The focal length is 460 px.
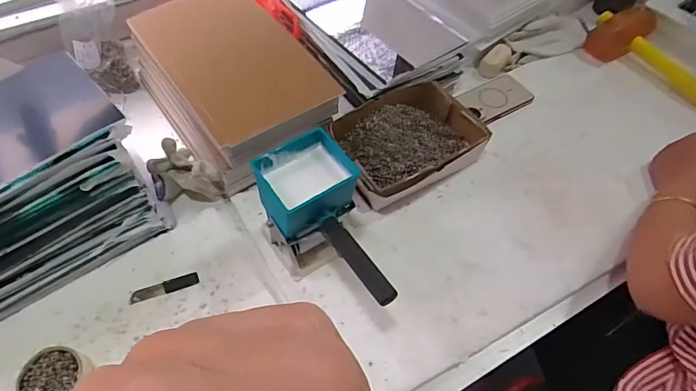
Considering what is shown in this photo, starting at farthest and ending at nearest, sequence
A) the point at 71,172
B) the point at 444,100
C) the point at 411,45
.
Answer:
the point at 411,45 > the point at 444,100 > the point at 71,172

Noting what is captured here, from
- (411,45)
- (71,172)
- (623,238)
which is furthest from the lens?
(411,45)

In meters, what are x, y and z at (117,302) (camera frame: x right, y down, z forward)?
(-0.344, 0.161, 0.643)

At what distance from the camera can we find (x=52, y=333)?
2.015 feet

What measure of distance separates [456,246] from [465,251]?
1.6 centimetres

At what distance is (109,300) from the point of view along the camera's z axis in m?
0.645

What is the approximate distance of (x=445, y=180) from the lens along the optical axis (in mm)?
821

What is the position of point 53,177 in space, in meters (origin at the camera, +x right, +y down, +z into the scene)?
(-0.366, -0.022, 0.531)

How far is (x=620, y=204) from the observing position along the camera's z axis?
82.0 centimetres

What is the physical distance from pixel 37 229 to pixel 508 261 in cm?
67.8

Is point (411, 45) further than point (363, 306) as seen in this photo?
Yes

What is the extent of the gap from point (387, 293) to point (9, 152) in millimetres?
640

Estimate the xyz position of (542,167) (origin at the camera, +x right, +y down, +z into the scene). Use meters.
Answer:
(0.328, -0.045, 0.851)

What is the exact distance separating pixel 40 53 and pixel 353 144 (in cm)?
63.1

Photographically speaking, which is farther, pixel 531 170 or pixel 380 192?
pixel 531 170

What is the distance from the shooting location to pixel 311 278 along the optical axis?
2.258 ft

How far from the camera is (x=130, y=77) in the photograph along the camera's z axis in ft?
2.988

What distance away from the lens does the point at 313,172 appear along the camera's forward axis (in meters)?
0.607

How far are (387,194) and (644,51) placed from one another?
67.1cm

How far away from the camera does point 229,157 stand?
678 millimetres

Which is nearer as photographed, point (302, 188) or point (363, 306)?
point (302, 188)

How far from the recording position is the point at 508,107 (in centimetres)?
92.0

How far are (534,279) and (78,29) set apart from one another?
0.902 meters
